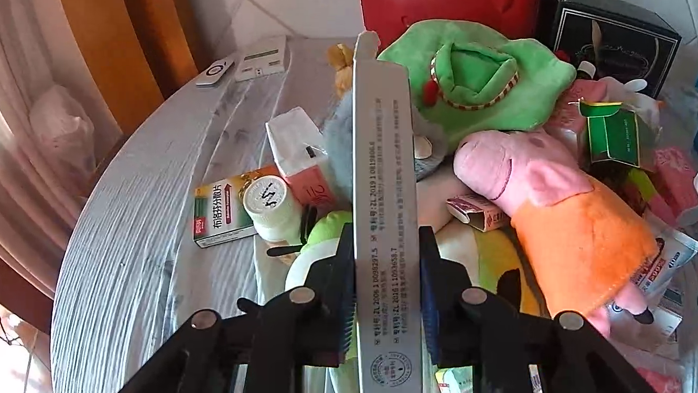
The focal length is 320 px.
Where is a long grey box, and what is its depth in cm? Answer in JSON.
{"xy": [384, 218], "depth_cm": 10.6}
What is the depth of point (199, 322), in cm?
6.1
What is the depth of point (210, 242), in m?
0.33
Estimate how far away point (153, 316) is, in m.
0.27
